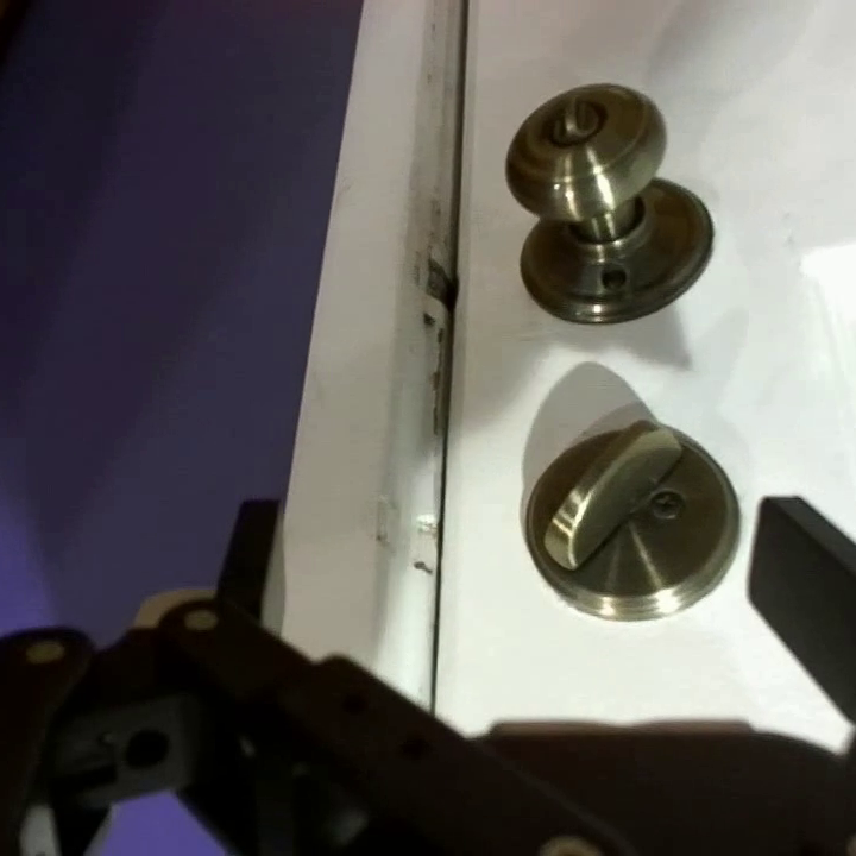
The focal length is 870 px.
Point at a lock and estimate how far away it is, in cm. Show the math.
Location: (631, 509)
Edges: (562, 595), (706, 451)
Apparent span = √((706 - 562)² + (595 - 451)²) = 204 px
Real span ≈ 6.2 cm
Distance = focal length × real span / apparent span = 870 × 6.2 / 204 = 26.4 cm
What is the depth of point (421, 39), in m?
0.428
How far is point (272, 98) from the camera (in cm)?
49.4
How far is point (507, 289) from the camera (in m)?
0.346
